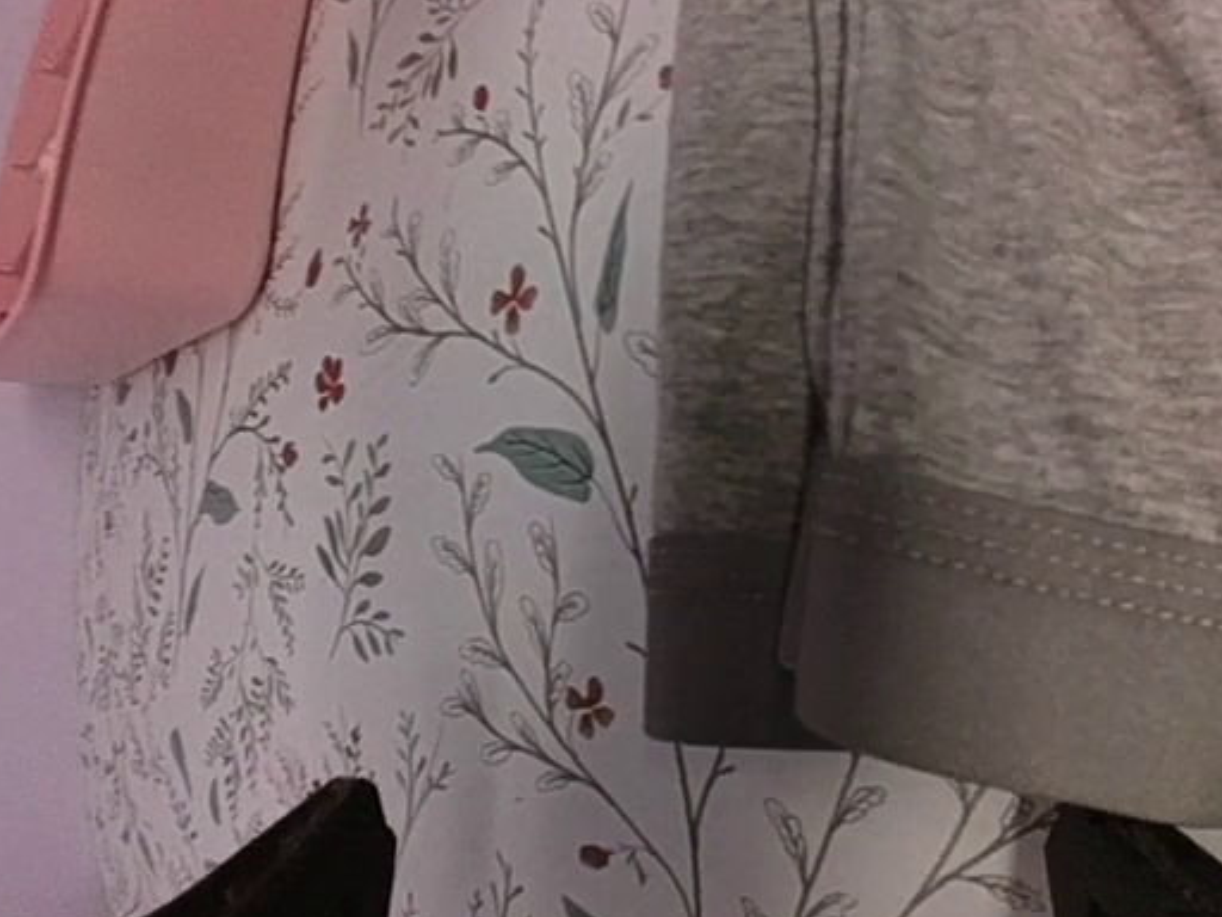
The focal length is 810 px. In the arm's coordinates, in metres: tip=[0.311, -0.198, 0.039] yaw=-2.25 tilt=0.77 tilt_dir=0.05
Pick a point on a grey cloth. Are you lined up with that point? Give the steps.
Grey cloth: at (998, 249)
Where the gripper would land if it went straight down: (841, 760)
Gap right in the image ≈ 0.033 m
Gap up in the image ≈ 0.070 m
Image right, in the arm's axes = (cos(yaw), sin(yaw)) = (cos(-2.25), sin(-2.25)) = (-0.628, -0.778)
Image up, in the arm's axes = (-sin(yaw), cos(yaw)) = (0.778, -0.628)
Move = gap right · image right + gap up · image up = 0.033 · (-0.628, -0.778) + 0.070 · (0.778, -0.628) = (0.034, -0.070) m
Target = tip + move = (0.311, -0.198) + (0.034, -0.070) = (0.345, -0.268) m
Distance to move = √(0.034² + (-0.070)²) = 0.078 m
Lined up (within 0.02 m)? 0.078 ≥ 0.02, so no
